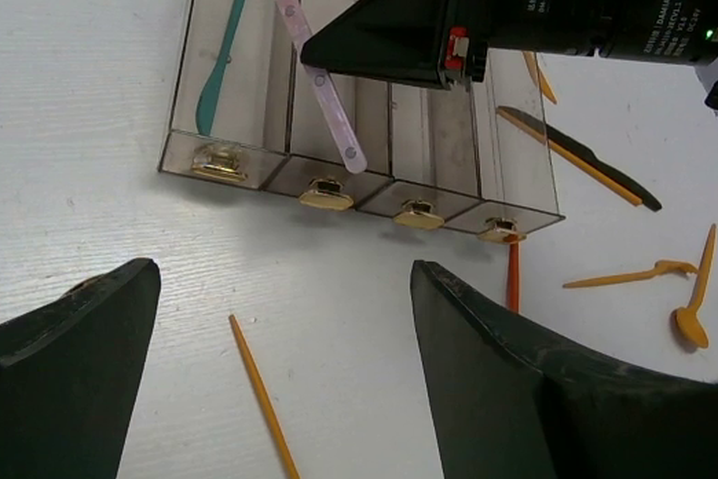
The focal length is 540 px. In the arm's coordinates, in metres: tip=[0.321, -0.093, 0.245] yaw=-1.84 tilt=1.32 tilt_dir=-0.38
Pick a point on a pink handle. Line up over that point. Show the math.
Pink handle: pixel (289, 6)
Where the gripper would land: (158, 373)
Offset right in the picture ~ 0.032 m
Offset up in the picture ~ 0.187 m
Picture right, in the arm's axes = (cos(yaw), sin(yaw)) = (cos(-1.84), sin(-1.84)) = (-0.266, -0.964)
Picture up, in the arm's axes = (-sin(yaw), cos(yaw)) = (0.964, -0.266)
Move = offset right * picture right + offset up * picture up = 0.032 * (-0.266, -0.964) + 0.187 * (0.964, -0.266) = (0.172, -0.081) m
Target = tip + move = (0.321, -0.093) + (0.172, -0.081) = (0.493, -0.174) m
Length of the move = sqrt(0.172**2 + (-0.081)**2) = 0.190 m
Lined up already (within 0.02 m)? 0.190 >= 0.02, so no
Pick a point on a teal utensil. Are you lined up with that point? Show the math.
Teal utensil: pixel (207, 106)
Where the gripper would land: (158, 373)
Offset right in the picture ~ 0.013 m
Offset up in the picture ~ 0.200 m
Picture right, in the arm's axes = (cos(yaw), sin(yaw)) = (cos(-1.84), sin(-1.84)) = (-0.266, -0.964)
Picture up, in the arm's axes = (-sin(yaw), cos(yaw)) = (0.964, -0.266)
Move = offset right * picture right + offset up * picture up = 0.013 * (-0.266, -0.964) + 0.200 * (0.964, -0.266) = (0.189, -0.066) m
Target = tip + move = (0.321, -0.093) + (0.189, -0.066) = (0.510, -0.159) m
Length of the move = sqrt(0.189**2 + (-0.066)**2) = 0.200 m
Lined up (within 0.02 m)? 0.200 >= 0.02, so no
